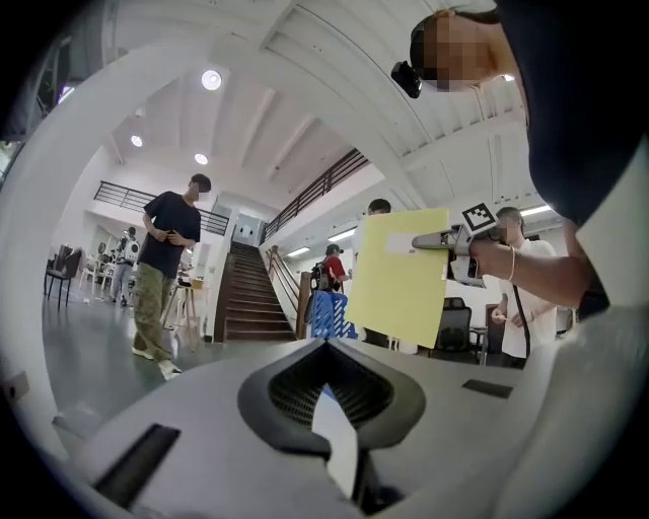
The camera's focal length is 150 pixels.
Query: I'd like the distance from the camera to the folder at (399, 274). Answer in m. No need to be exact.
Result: 0.35 m
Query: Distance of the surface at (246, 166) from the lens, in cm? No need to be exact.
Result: 608 cm
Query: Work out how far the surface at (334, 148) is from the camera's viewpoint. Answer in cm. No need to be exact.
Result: 503 cm
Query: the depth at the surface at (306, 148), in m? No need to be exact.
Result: 5.11 m
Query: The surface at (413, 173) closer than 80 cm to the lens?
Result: No
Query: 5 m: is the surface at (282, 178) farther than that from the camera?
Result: Yes
